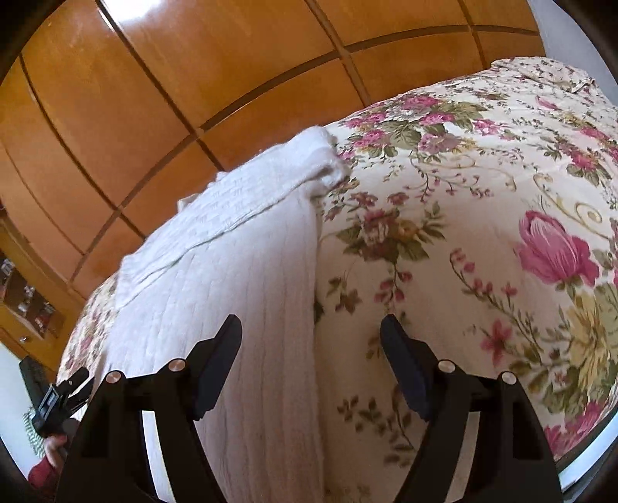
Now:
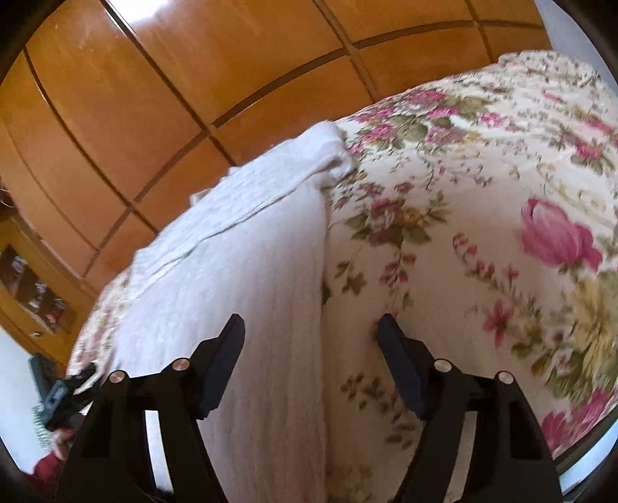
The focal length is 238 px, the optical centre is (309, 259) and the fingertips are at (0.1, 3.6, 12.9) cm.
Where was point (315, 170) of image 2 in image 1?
[305, 178]
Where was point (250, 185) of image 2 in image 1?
[238, 192]
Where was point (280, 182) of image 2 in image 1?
[269, 189]
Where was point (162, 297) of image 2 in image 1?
[150, 307]
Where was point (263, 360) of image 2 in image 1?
[255, 372]
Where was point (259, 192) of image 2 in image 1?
[247, 200]
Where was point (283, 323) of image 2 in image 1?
[275, 338]
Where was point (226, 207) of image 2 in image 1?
[213, 215]
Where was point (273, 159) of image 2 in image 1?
[262, 165]
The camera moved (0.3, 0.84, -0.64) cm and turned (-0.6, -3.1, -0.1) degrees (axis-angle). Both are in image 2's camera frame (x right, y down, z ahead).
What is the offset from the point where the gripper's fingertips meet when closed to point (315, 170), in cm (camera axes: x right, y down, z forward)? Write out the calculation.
Match in image 1: (305, 178)
Lens distortion: small
With the camera's turn undone = (305, 178) rotated by (0.6, 3.1, 0.1) degrees = (318, 175)
Shift in y = 175 - 170 = 5 px, too small to triangulate
Depth by eye ≈ 24.4 cm
Right of the camera ≈ 0.7 cm
Down from the camera ≈ -9.7 cm
From the fingertips = (right, down, depth) - fingertips = (0.7, -9.7, 24.4) - (0.1, 3.6, 12.9) = (0.6, -13.3, 11.5) cm
Between the fingers? no
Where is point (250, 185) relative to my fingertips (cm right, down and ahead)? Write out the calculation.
Match in image 1: (238, 192)
Lens distortion: small
With the camera's turn undone = (238, 192) rotated by (0.6, 3.1, 0.1) degrees = (252, 190)
Shift in y = 190 - 185 = 5 px, too small to triangulate
Depth by eye ≈ 29.1 cm
Right of the camera ≈ -7.7 cm
Down from the camera ≈ -9.6 cm
From the fingertips = (right, down, depth) - fingertips = (-7.7, -9.6, 29.1) - (0.1, 3.6, 12.9) = (-7.8, -13.2, 16.2) cm
Between the fingers? no
